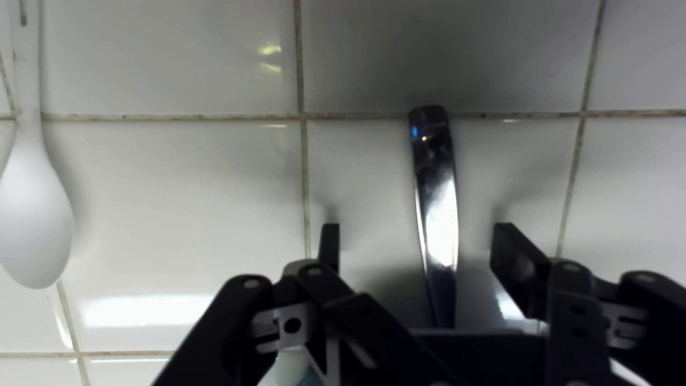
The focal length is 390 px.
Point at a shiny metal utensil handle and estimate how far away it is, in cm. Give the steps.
Location: (437, 177)
Edge pixels: (417, 218), (457, 214)
Size in pixels = √((457 − 417)² + (218 − 214)²) = 40 px
Actual size ≈ 1.6 cm
Distance from the camera = focal length × actual size ÷ size in pixels = 390 × 1.6 ÷ 40 = 15.6 cm
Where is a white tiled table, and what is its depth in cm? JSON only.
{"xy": [187, 214], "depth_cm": 16.7}
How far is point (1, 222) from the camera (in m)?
0.17
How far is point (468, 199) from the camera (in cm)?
16.4
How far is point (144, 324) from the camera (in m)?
0.18
